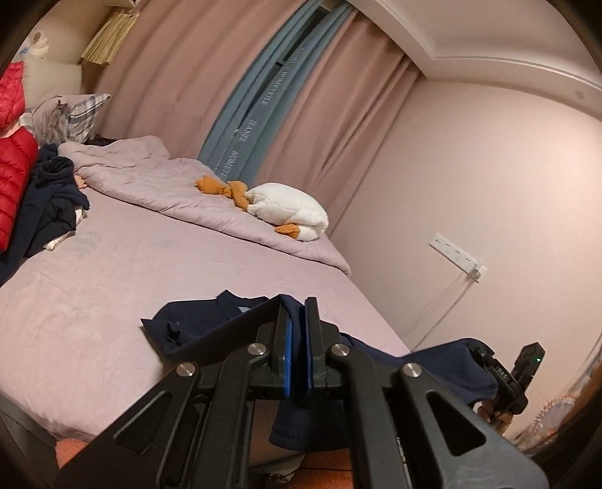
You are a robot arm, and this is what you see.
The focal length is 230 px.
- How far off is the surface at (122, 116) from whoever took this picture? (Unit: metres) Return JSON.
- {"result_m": 1.01}
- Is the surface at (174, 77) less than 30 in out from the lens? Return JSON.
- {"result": false}
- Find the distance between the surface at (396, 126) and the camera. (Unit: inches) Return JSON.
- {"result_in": 68}
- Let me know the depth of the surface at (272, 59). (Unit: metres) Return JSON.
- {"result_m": 1.20}
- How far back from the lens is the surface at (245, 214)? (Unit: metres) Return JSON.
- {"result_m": 1.13}
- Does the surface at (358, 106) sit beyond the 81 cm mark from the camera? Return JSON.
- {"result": true}
